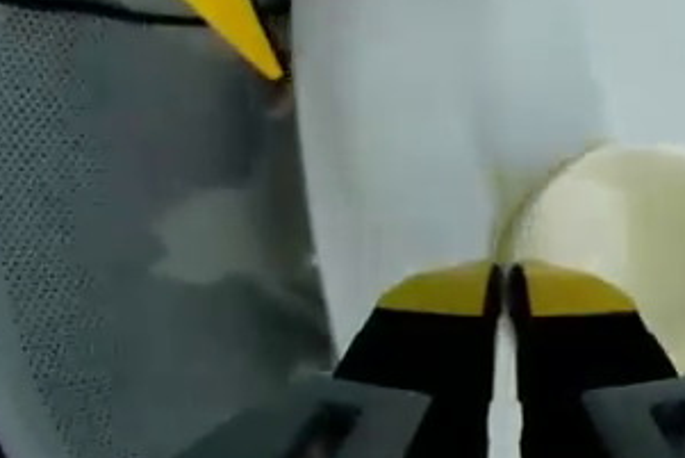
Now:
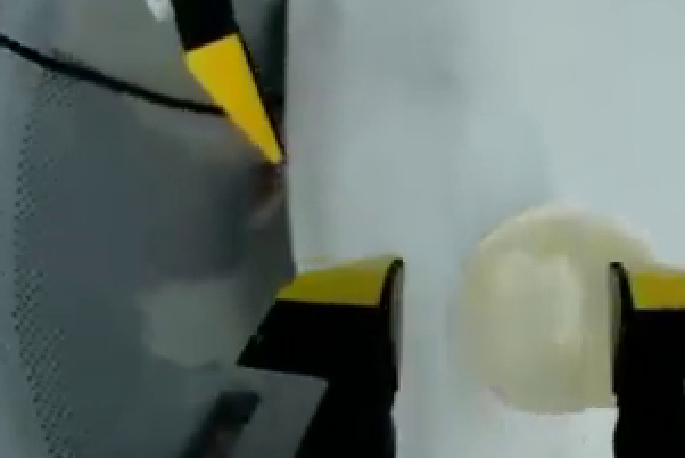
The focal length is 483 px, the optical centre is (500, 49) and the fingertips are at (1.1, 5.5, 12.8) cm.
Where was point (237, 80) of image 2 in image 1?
out of view
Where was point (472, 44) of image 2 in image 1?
out of view
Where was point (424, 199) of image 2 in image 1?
[454, 119]
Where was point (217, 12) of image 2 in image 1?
out of view
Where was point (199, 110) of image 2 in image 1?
[180, 23]
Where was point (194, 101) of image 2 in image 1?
[174, 14]
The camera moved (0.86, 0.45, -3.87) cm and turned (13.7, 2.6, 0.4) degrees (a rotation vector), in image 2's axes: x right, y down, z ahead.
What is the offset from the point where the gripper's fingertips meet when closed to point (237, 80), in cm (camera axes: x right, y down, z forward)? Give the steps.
Same point in image 1: out of view, so can't triangulate
Estimated depth: about 14.7 cm
Right of the camera: about -9.0 cm
Down from the camera: about 1.1 cm
From the fingertips = (right, down, depth) - fingertips = (-9.0, 1.1, 14.7) - (1.1, 5.5, 12.8) = (-10.1, -4.4, 1.9) cm
If I closed now, would that point be between the fingertips? no
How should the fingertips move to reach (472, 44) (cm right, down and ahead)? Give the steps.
Same point in image 1: out of view, so can't triangulate
Estimated depth: about 30.9 cm
Right of the camera = (x - centre x) * depth / focal length = (472 - 500) * 30.9 / 483 = -1.8 cm
Down from the camera = (y - centre y) * depth / focal length = (44 - 49) * 30.9 / 483 = -0.3 cm
From the fingertips = (right, down, depth) - fingertips = (-1.8, -0.3, 30.9) - (1.1, 5.5, 12.8) = (-2.9, -5.8, 18.1) cm
If I closed now, would that point be between the fingertips? no
